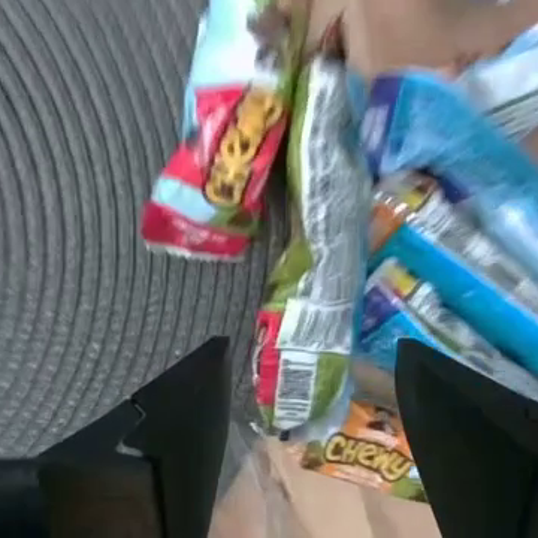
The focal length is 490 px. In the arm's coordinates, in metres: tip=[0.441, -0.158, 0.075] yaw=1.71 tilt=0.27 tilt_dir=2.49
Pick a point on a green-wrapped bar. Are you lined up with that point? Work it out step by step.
Green-wrapped bar: pixel (308, 284)
Going straight down, the gripper lands at: (287, 326)
Gap right in the picture ≈ 0.006 m
Gap up in the picture ≈ 0.011 m
Picture right, in the arm's axes = (cos(yaw), sin(yaw)) = (cos(1.71), sin(1.71)) = (-0.139, 0.990)
Picture up, in the arm's axes = (-sin(yaw), cos(yaw)) = (-0.990, -0.139)
Move = gap right × picture right + gap up × picture up = 0.006 × (-0.139, 0.990) + 0.011 × (-0.990, -0.139) = (-0.012, 0.004) m
New position = tip + move = (0.441, -0.158) + (-0.012, 0.004) = (0.429, -0.154) m
Distance to move = √((-0.012)² + 0.004²) = 0.013 m
Lined up (within 0.02 m)? 0.013 < 0.02, so yes
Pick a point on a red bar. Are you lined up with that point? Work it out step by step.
Red bar: pixel (223, 150)
Going straight down, the gripper lands at: (287, 326)
Gap right in the picture ≈ -0.016 m
Gap up in the picture ≈ 0.049 m
Picture right, in the arm's axes = (cos(yaw), sin(yaw)) = (cos(1.71), sin(1.71)) = (-0.139, 0.990)
Picture up, in the arm's axes = (-sin(yaw), cos(yaw)) = (-0.990, -0.139)
Move = gap right × picture right + gap up × picture up = -0.016 × (-0.139, 0.990) + 0.049 × (-0.990, -0.139) = (-0.046, -0.023) m
New position = tip + move = (0.441, -0.158) + (-0.046, -0.023) = (0.395, -0.181) m
Distance to move = √((-0.046)² + (-0.023)²) = 0.051 m
Lined up (within 0.02 m)? 0.051 ≥ 0.02, so no
